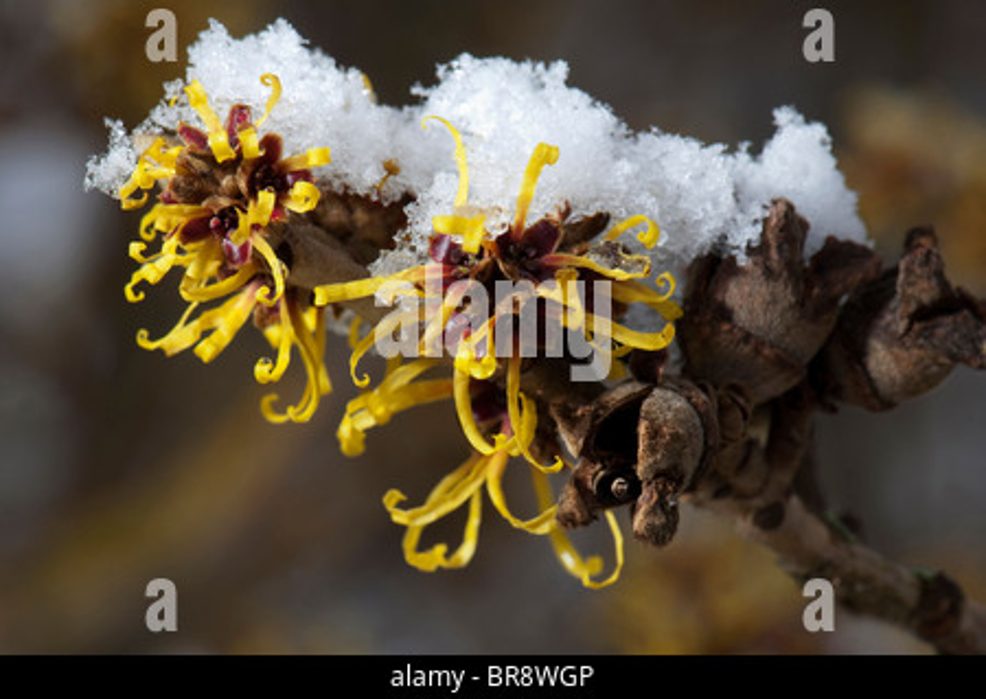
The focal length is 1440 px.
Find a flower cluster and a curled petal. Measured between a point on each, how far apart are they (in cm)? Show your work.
Flower cluster: pixel (423, 312), depth ~ 12.0 cm
Curled petal: pixel (312, 367), depth ~ 13.0 cm
Difference across the image ~ 1.2 cm
Depth difference = 13.0 - 12.0 = 1.0 cm
Distance = sqrt(difference across the image**2 + depth difference**2) = sqrt(1.2**2 + 1.0**2) = 1.6 cm
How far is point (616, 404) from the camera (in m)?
0.121
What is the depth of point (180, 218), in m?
0.120
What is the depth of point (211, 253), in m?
0.122
